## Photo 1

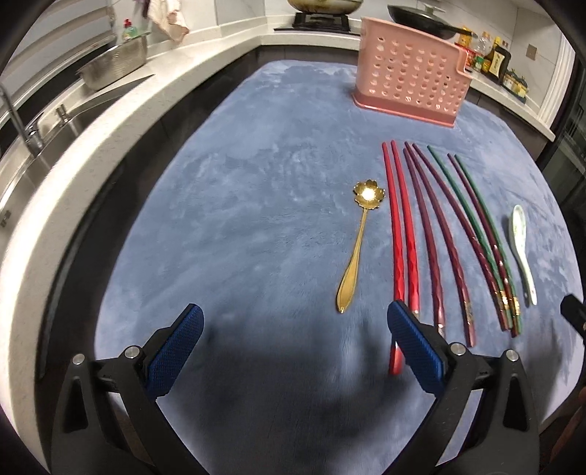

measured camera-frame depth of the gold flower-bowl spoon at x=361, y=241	18 centimeters.
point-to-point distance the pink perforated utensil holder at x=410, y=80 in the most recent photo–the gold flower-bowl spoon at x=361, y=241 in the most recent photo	26 centimeters.
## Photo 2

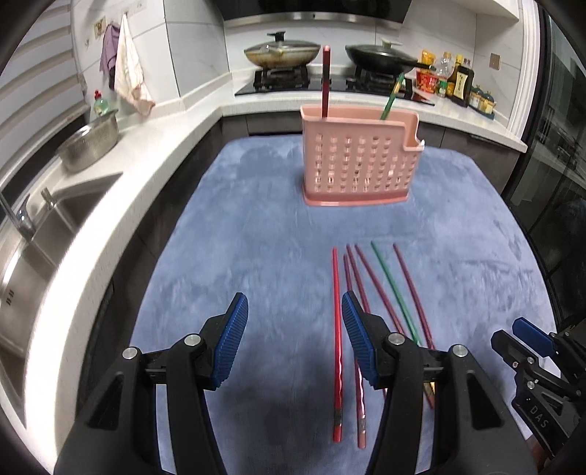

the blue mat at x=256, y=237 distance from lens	32 centimeters.
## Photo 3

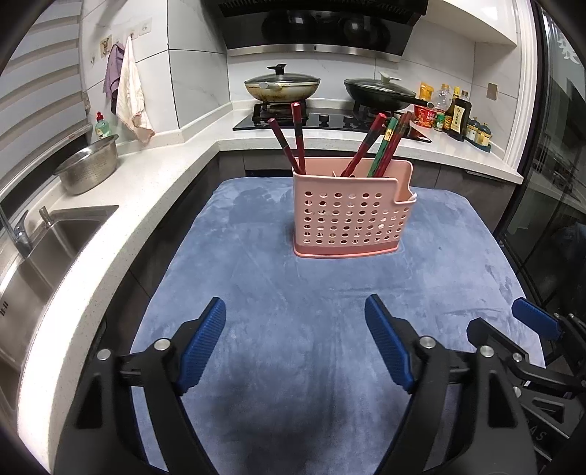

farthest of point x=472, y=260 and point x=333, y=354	Point x=472, y=260.
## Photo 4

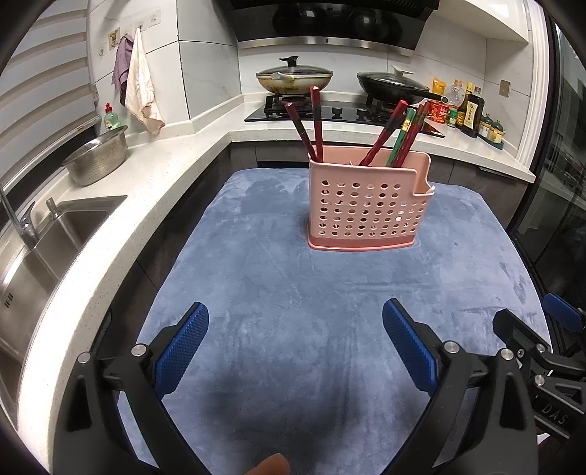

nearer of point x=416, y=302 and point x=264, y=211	Point x=416, y=302.
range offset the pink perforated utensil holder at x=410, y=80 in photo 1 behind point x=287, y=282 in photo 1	7 centimeters.
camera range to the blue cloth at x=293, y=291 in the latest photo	30 centimeters.
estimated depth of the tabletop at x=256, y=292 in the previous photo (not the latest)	32 centimeters.
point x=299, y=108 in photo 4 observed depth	80 centimeters.
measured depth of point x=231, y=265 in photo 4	33 centimeters.
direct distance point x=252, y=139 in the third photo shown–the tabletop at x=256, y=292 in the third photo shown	53 centimeters.
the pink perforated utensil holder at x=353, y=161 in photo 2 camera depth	29 centimeters.
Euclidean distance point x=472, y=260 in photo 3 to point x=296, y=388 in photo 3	39 centimeters.
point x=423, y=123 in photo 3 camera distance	91 centimeters.
